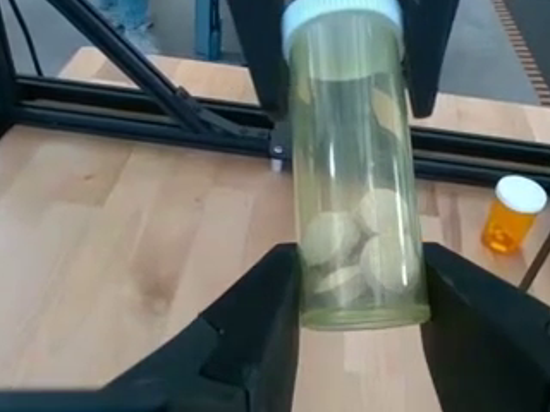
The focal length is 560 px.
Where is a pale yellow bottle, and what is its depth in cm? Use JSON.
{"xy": [363, 287], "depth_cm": 9.1}
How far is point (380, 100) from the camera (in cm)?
10.5
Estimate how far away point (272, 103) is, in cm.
11.5
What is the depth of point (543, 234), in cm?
56.6
